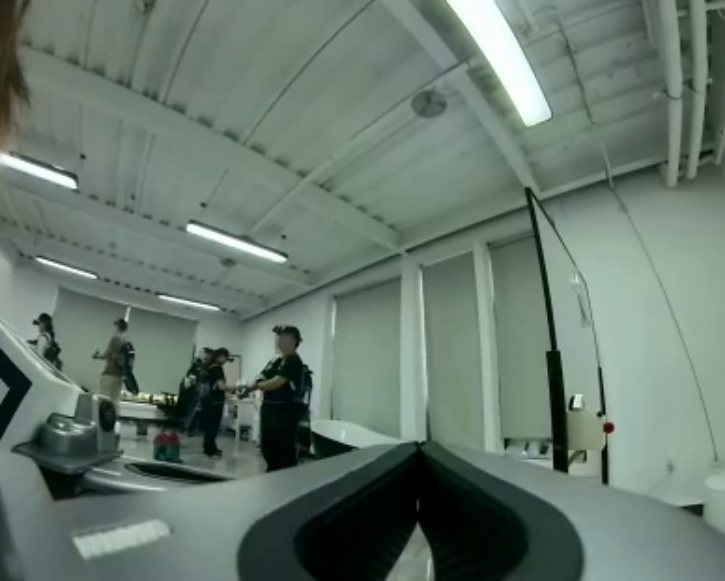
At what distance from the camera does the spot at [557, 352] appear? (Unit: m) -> 0.59 m
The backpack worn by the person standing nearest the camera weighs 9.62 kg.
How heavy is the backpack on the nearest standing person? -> 9.62 kg
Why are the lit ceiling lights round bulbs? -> They aren't round; they're long strips.
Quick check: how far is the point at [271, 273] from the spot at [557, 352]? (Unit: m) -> 3.86 m
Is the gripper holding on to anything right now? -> It doesn't appear to be clearly gripping any object.
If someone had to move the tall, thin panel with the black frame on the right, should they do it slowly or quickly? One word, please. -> Slowly
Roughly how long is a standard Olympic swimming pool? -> 50 metres
